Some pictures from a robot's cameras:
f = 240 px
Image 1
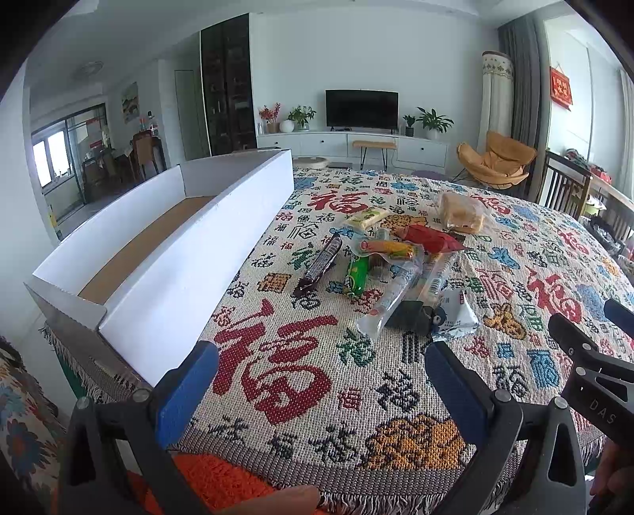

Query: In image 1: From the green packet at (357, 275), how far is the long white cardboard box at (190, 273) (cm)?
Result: roughly 16.7 cm
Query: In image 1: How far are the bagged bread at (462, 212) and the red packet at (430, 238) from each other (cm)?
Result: My estimate is 12.1 cm.
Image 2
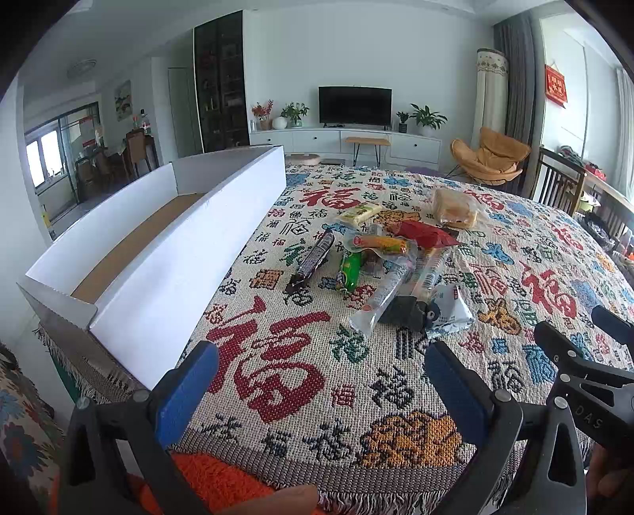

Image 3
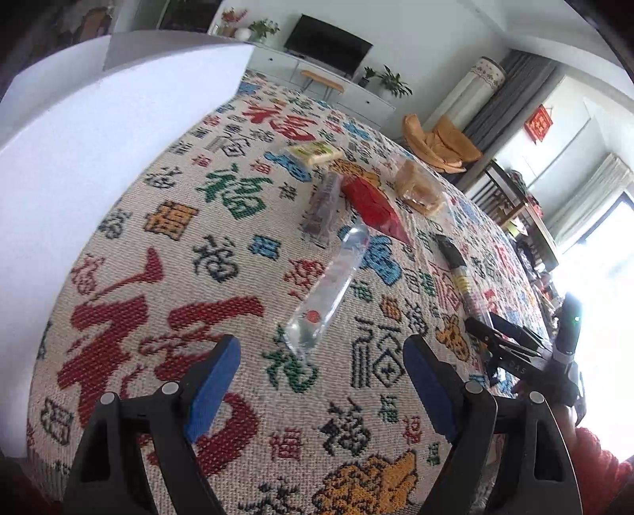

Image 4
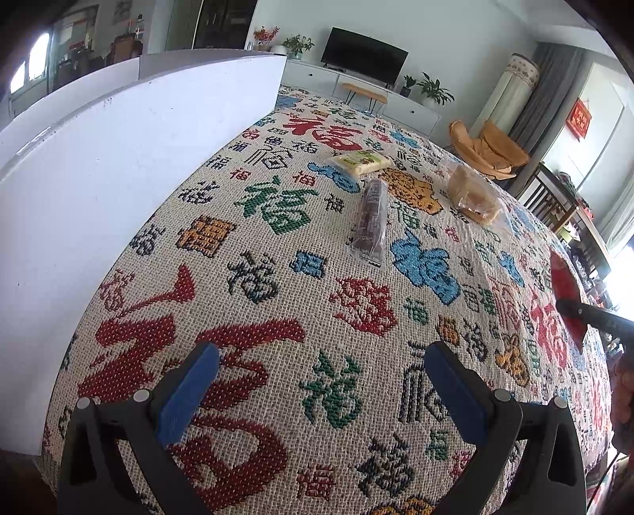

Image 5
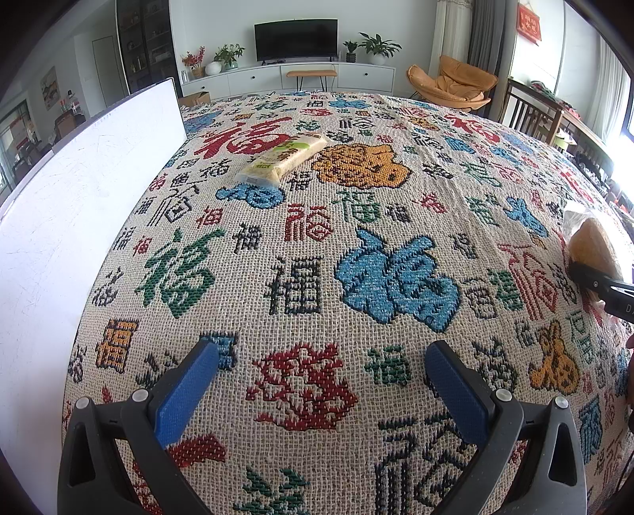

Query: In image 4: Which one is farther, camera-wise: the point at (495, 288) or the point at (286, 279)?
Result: The point at (495, 288) is the more distant one.
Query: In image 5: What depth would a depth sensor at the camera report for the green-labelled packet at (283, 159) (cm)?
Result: 18.6 cm or so.
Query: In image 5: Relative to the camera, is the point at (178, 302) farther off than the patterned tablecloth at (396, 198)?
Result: No.
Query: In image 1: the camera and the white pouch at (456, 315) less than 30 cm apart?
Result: Yes.
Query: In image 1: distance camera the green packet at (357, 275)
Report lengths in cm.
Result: It's 25.8 cm away.
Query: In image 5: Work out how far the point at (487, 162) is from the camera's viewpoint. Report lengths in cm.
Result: Maybe 23.6 cm.
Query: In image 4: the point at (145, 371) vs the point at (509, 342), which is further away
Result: The point at (509, 342) is further.
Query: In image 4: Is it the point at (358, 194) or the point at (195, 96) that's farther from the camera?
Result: I think the point at (358, 194).
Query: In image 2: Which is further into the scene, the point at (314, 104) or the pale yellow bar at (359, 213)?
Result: Farther: the point at (314, 104)
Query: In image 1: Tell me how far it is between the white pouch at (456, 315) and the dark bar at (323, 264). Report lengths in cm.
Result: Somewhere around 15.6 cm.
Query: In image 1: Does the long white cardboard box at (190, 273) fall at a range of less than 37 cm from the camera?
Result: Yes.
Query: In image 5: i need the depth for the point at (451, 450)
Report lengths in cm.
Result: 7.7 cm.
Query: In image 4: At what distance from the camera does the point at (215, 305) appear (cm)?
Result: It's 12.5 cm away.
